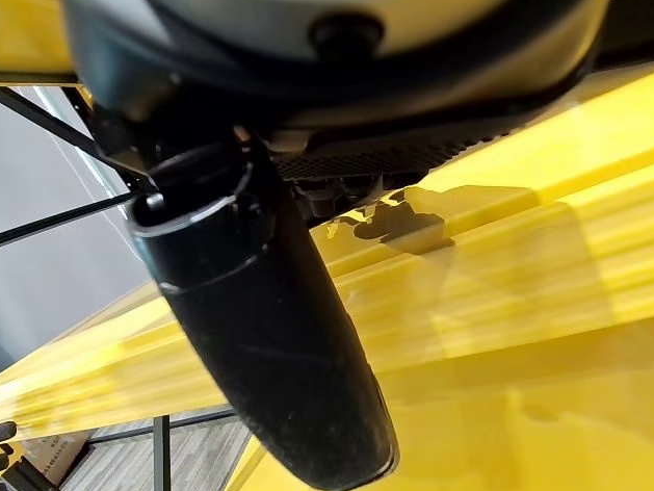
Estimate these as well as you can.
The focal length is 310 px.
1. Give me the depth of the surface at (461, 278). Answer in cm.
12.3 centimeters
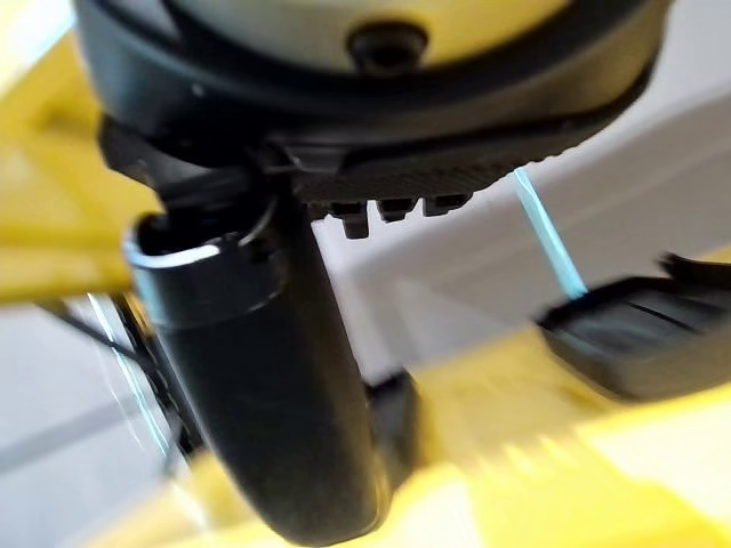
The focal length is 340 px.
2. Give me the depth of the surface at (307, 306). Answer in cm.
7.3 centimeters
